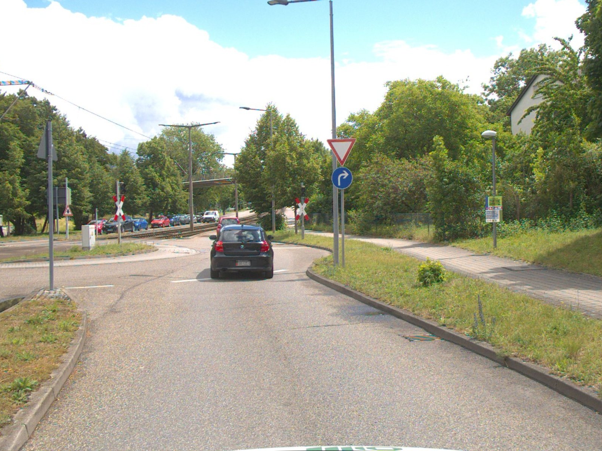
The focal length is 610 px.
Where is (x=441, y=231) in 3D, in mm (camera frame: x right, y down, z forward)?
(6245, 271, 26874)

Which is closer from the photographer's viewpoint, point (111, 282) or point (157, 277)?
point (111, 282)

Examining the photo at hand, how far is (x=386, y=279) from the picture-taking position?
45.0 ft

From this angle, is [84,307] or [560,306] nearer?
[560,306]

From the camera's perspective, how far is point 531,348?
6.73 m

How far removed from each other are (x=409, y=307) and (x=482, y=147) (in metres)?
32.9

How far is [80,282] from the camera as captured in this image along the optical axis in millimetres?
15871

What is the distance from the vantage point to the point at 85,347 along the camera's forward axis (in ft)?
25.1

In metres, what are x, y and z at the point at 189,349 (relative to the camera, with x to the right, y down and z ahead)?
(-1.39, 1.47, 7.63)

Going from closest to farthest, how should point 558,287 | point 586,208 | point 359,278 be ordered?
point 558,287, point 359,278, point 586,208

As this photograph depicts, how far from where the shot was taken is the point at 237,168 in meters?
46.8

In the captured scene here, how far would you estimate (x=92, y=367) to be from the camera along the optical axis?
6590mm

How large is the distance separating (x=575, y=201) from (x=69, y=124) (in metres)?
49.9

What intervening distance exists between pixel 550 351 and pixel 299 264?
50.6 feet

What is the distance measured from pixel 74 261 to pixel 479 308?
16721 millimetres

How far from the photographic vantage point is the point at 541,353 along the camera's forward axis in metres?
6.36

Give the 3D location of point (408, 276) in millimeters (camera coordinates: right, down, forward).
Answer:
(2428, 1094, 13682)

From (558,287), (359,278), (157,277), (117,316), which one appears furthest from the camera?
(157,277)

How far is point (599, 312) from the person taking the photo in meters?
8.77

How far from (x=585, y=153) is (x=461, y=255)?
975cm

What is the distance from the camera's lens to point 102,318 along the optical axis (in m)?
10.0

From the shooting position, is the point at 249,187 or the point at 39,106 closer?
the point at 249,187

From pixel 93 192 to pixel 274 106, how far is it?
30.0 m
